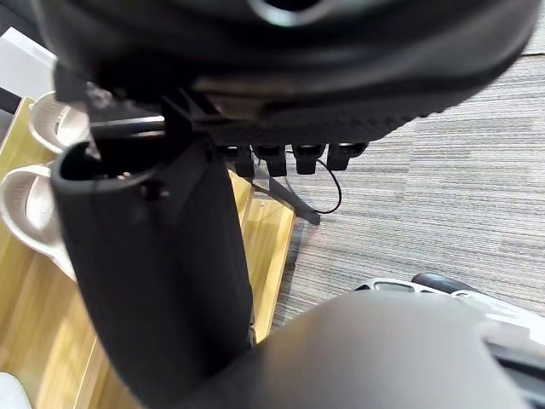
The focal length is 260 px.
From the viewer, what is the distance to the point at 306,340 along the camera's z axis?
80 millimetres

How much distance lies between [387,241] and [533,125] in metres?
0.359

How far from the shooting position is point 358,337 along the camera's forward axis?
0.089m

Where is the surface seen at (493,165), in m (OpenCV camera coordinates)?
(0.427, -0.086, 0.502)

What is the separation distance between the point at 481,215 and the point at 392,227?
0.159 meters

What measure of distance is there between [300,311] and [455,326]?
484 millimetres

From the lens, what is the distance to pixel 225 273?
0.216 ft

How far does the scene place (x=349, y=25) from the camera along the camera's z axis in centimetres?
4.0

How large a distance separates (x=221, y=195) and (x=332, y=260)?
0.558m

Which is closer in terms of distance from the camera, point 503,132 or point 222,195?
point 222,195

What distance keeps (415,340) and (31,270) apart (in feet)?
1.512

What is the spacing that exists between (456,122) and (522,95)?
0.128 meters

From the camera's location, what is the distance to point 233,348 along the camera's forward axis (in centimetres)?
7.0

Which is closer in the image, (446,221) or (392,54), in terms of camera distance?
(392,54)

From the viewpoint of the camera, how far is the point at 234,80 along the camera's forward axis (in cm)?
4.6

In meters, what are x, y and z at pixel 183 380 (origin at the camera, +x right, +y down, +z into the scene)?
(-0.022, 0.041, 0.060)

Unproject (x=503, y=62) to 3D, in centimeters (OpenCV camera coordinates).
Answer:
(4.6, -3.0, 5.0)

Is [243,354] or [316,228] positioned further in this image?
[316,228]

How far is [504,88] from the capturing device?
53.5cm

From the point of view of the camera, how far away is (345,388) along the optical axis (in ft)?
0.219

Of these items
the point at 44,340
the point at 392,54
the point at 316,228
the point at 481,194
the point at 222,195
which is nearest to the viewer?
the point at 392,54

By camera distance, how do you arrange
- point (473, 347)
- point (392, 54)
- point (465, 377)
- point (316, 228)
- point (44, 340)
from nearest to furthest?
point (392, 54)
point (465, 377)
point (473, 347)
point (44, 340)
point (316, 228)

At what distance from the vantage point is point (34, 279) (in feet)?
1.094
